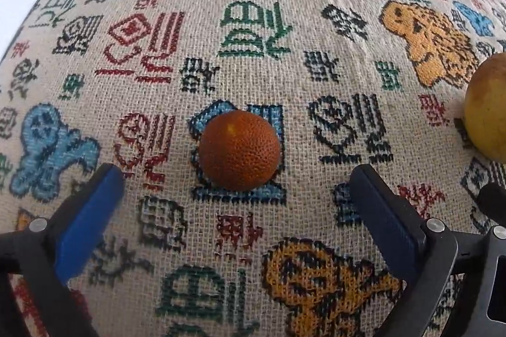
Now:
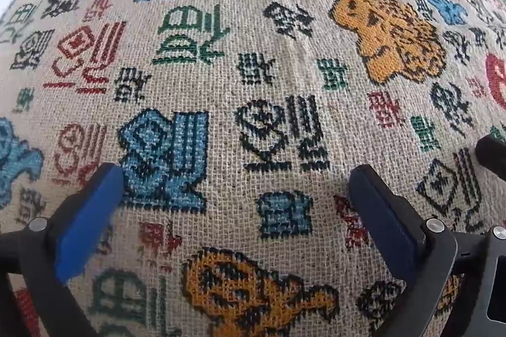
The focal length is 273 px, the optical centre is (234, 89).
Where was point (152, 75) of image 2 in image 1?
[220, 67]
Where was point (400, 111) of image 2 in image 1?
[445, 112]
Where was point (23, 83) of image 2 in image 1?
[70, 69]
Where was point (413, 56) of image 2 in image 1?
[452, 63]
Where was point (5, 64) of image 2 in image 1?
[45, 48]
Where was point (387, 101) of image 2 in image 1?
[435, 102]
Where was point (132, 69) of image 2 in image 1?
[198, 60]
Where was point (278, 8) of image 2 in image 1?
[334, 10]
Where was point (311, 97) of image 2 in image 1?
[373, 95]
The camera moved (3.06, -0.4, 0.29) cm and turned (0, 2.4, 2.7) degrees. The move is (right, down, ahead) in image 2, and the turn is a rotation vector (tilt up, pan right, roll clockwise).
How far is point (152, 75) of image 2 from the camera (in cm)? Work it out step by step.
In image 1: (220, 67)
Lens distortion: small
With the camera's turn undone = (220, 67) rotated by (0, -2.4, -2.7) degrees = (207, 68)
Shift in x = 207 - 152 = 55 px
Pixels from centre = 207 - 234 = -27 px
Depth = (focal length × move right - pixels from centre × move ahead) / shift = (273 × 3.06 - (-27) × 0.29) / 55 = (835.38 - (-7.83)) / 55 = 843.21 / 55 = 15.3 cm
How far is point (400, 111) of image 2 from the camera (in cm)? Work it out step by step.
In image 1: (445, 112)
Lens distortion: too large to triangulate
Estimated depth ≈ 12.8 cm
